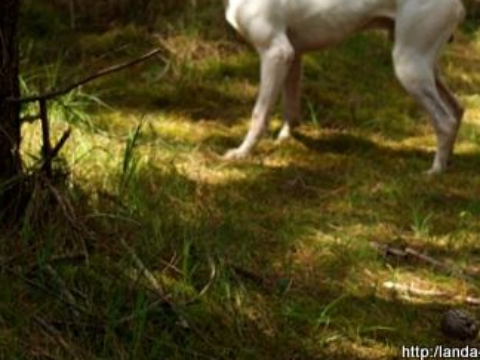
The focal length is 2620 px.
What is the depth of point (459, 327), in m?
8.97
